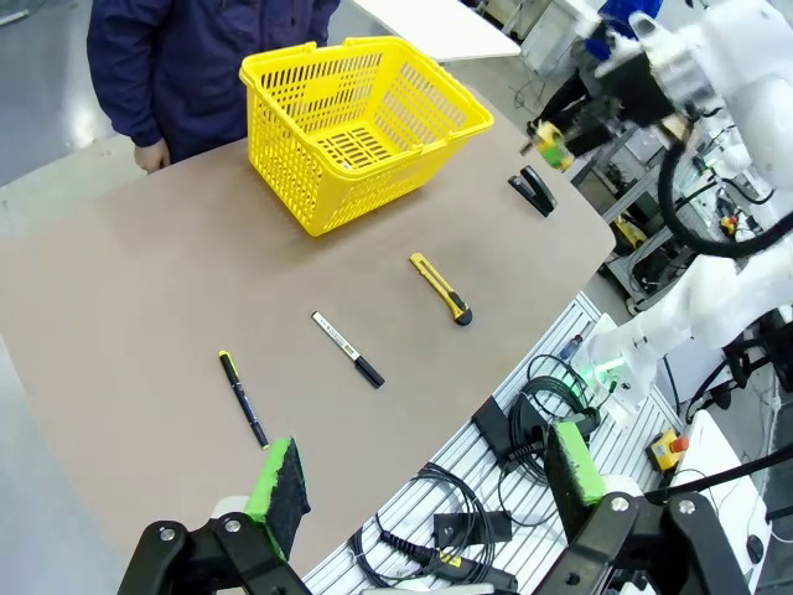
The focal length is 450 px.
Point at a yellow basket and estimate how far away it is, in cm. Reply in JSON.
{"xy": [356, 120], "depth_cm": 83.8}
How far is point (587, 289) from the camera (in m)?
2.381
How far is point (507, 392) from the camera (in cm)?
86.8
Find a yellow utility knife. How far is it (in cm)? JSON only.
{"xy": [461, 312], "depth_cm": 71.2}
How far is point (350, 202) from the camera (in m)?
0.634
